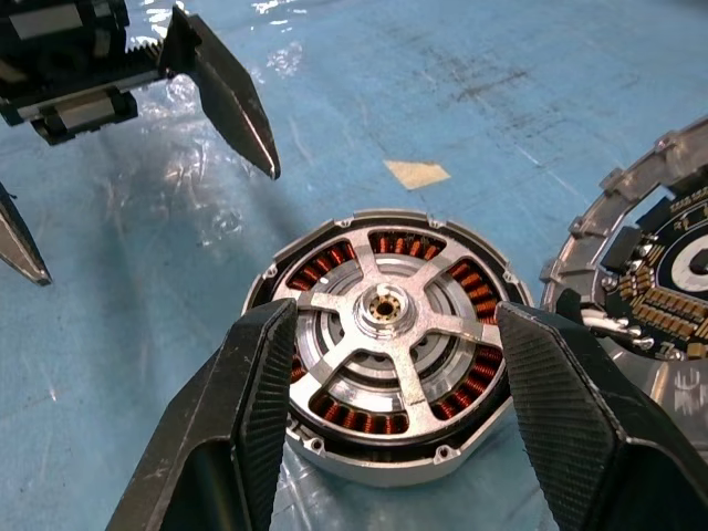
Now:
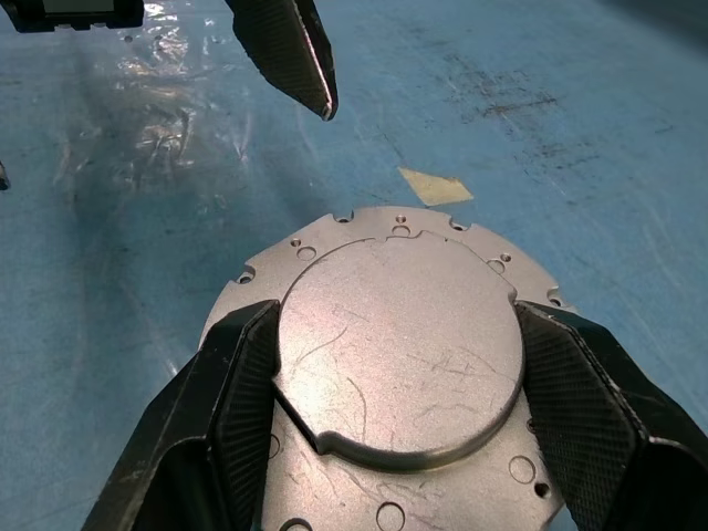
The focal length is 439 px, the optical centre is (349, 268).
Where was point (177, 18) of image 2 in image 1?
hidden
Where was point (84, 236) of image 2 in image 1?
[135, 258]
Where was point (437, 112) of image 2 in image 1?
[415, 104]
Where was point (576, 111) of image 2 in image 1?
[546, 80]
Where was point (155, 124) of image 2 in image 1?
[176, 158]
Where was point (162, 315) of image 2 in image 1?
[202, 310]
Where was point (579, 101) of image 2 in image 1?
[548, 70]
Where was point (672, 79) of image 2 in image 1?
[642, 30]
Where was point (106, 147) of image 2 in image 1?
[141, 184]
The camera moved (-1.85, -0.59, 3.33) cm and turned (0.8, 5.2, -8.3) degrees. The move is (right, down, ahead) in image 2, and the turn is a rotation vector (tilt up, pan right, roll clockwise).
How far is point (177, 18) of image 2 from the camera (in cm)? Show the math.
Same point in image 1: hidden, so can't triangulate
Estimated depth ~ 28.7 cm
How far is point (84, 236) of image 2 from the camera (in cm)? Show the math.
Same point in image 1: (135, 258)
Lens distortion: small
Without the rotation = (135, 258) rotated by (-0.8, -5.2, 8.3) degrees = (87, 228)
Parallax in y = 228 - 236 = -8 px, too small to triangulate
Estimated depth ~ 16.6 cm
